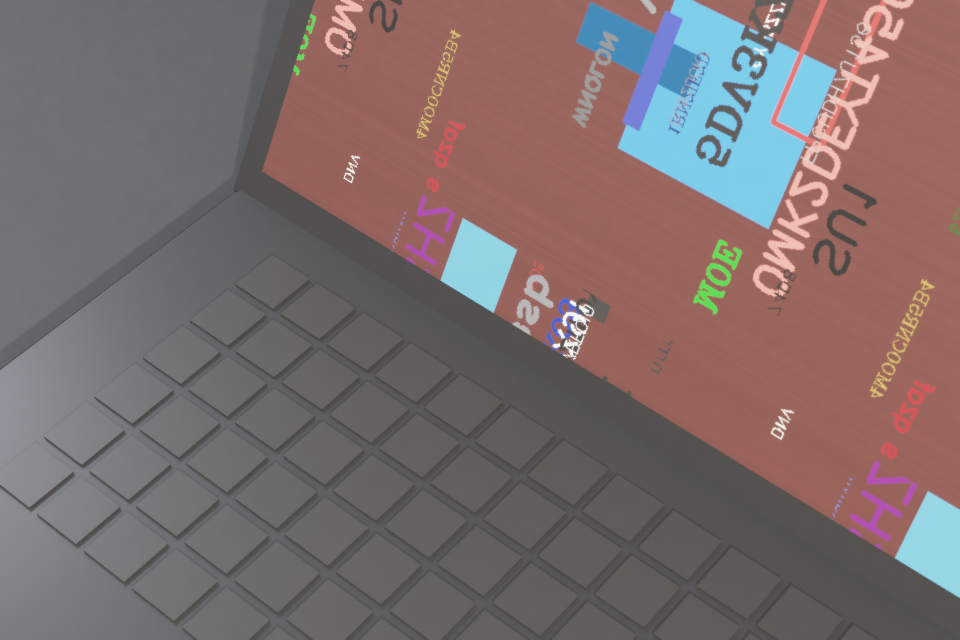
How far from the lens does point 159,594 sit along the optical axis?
0.482m

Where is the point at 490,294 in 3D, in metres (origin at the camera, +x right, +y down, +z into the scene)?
(0.003, -0.007, 0.537)

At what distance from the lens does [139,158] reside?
0.613 meters

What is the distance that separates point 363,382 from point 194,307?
60 mm

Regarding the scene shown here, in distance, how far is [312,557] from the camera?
490 mm

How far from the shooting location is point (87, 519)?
498 millimetres

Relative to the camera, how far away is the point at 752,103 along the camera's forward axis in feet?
1.579

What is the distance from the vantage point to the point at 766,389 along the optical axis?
491 millimetres

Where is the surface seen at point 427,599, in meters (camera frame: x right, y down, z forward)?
(-0.014, 0.073, 0.480)

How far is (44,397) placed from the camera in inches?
20.82

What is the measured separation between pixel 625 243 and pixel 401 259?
78 millimetres

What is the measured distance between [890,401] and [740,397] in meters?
0.043

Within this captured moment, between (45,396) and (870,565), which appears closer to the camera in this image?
(870,565)

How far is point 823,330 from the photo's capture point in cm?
48.0

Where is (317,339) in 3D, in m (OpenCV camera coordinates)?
(-0.048, 0.006, 0.542)

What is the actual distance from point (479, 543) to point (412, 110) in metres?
0.133

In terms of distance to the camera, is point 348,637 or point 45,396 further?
point 45,396

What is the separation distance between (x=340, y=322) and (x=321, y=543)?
0.080 m

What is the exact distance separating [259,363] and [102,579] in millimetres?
82

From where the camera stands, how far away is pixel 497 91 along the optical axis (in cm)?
52.5
